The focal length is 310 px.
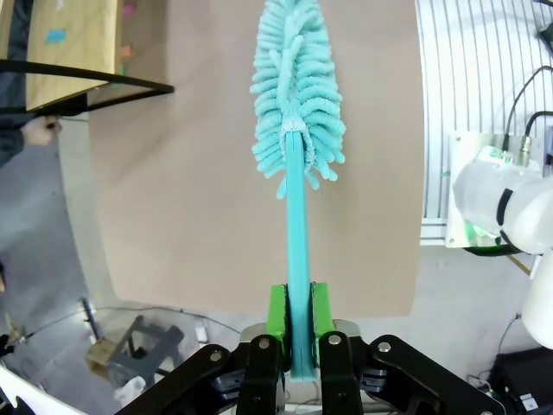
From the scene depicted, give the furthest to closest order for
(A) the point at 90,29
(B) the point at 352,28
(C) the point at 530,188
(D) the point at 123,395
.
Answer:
(D) the point at 123,395 → (B) the point at 352,28 → (C) the point at 530,188 → (A) the point at 90,29

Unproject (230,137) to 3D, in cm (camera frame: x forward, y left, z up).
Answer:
(48.3, 7.9, 12.0)

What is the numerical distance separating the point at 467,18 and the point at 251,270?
66.8 centimetres

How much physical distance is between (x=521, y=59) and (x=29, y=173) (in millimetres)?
2487

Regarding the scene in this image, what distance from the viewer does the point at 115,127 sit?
0.512 metres

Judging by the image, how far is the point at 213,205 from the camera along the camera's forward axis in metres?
0.517

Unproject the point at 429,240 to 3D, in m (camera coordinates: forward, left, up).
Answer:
(0.622, -0.318, -0.059)

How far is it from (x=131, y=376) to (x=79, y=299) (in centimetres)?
84.0

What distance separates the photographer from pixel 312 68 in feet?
0.615

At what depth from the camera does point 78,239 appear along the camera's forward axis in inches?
67.05

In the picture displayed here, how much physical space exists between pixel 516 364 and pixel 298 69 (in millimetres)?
2186

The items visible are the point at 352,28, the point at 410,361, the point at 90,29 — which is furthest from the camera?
the point at 352,28

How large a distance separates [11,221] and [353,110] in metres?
2.583

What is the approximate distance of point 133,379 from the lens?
4.332ft

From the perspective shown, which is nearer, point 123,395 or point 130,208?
point 130,208

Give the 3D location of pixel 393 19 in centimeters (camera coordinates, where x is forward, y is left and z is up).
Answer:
(39.4, -17.3, 29.6)

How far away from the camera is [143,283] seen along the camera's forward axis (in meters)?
0.586

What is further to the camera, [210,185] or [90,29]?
[210,185]

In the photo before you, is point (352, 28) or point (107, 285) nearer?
point (352, 28)

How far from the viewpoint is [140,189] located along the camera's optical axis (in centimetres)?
53.4

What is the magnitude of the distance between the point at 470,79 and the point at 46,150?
2.111 meters

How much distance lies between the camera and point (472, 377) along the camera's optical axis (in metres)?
1.543

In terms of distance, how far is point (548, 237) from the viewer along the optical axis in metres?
0.309
